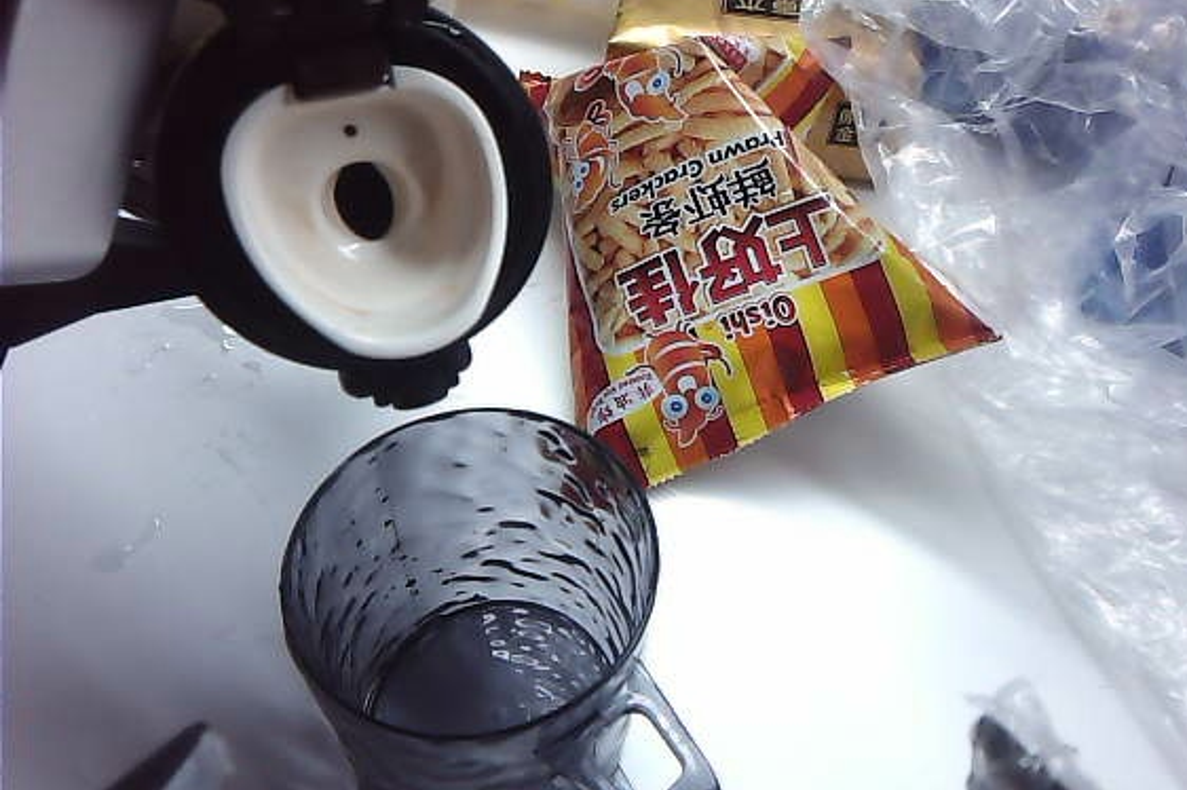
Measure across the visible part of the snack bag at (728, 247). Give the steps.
True span: about 14.5 cm
Edges: (645, 52), (800, 413)
Span in pixels = sqrt((800 - 645)^2 + (413 - 52)^2) = 393 px
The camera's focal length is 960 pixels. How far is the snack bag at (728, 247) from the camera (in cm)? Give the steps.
Distance = focal length * true span / span in pixels = 960 * 14.5 / 393 = 35.4 cm
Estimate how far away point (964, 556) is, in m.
0.326
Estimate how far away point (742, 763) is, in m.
0.274
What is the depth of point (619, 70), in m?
0.360
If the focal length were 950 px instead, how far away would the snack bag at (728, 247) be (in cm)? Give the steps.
Distance = focal length * true span / span in pixels = 950 * 14.5 / 393 = 35.1 cm
